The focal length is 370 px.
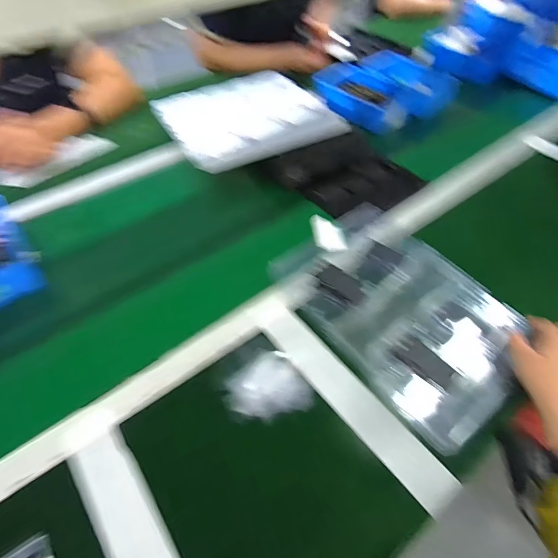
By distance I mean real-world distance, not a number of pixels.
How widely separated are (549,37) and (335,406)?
4.008 ft

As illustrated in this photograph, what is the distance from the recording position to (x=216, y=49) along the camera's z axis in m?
1.02

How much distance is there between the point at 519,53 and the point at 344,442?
121.3 centimetres

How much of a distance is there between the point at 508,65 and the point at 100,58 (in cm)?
113.8

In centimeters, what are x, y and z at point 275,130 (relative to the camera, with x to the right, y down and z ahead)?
(-0.6, -30.6, 75.0)

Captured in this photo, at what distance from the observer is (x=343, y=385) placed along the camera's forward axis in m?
0.47

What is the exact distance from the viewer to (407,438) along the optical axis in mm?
435

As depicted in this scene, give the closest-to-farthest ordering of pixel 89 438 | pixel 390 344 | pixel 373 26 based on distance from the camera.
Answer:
pixel 89 438
pixel 390 344
pixel 373 26

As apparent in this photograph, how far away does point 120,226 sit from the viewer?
29.17 inches

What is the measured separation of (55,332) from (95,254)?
0.16 m

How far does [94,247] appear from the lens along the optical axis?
0.72m

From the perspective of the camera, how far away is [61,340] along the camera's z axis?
0.68 metres

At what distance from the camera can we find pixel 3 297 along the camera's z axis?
59.3 cm

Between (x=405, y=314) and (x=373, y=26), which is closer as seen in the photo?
(x=405, y=314)

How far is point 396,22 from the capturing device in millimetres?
1318

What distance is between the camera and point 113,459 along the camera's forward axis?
0.42m

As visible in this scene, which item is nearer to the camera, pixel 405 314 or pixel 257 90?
pixel 405 314

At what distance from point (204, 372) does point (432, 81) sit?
37.63 inches

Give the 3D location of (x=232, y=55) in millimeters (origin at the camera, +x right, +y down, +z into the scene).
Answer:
(-130, -633, 1035)

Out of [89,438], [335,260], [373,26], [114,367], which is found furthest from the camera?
[373,26]

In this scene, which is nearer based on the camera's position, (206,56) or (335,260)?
(335,260)

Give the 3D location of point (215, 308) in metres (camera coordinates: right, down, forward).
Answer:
(-0.144, 0.066, 0.830)

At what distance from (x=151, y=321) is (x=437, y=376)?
0.57 meters
